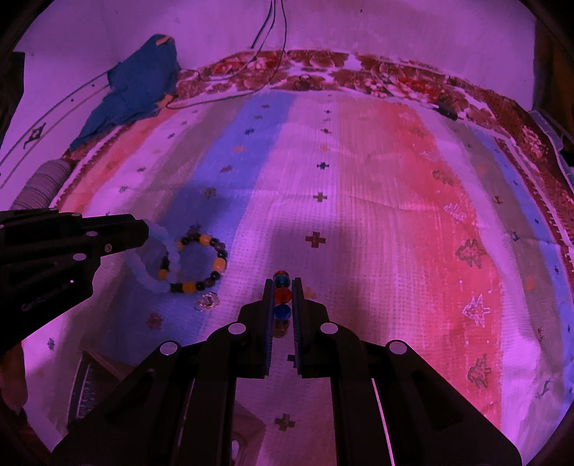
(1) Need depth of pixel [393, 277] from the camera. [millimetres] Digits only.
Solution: 187
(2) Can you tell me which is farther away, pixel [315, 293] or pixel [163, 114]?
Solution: pixel [163, 114]
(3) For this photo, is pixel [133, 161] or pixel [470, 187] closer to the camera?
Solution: pixel [470, 187]
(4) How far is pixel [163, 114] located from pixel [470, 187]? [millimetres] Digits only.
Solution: 765
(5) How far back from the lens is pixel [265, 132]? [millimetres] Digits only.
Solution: 361
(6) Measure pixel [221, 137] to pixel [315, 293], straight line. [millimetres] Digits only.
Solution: 329
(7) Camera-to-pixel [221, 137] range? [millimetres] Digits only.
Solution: 370
